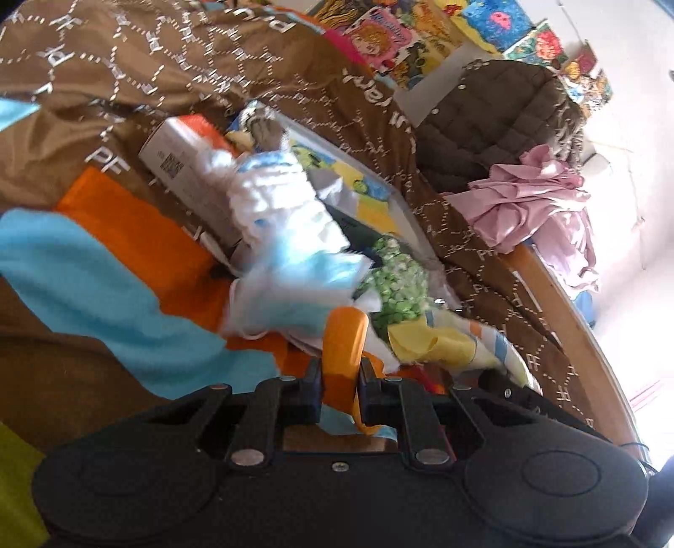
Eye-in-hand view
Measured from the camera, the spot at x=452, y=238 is 64 centimetres away.
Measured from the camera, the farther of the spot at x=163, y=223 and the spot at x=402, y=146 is the spot at x=402, y=146.
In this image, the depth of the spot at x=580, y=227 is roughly 68 centimetres.
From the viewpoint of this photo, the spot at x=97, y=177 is 16 centimetres away.
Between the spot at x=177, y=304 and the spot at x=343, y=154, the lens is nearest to the spot at x=177, y=304.
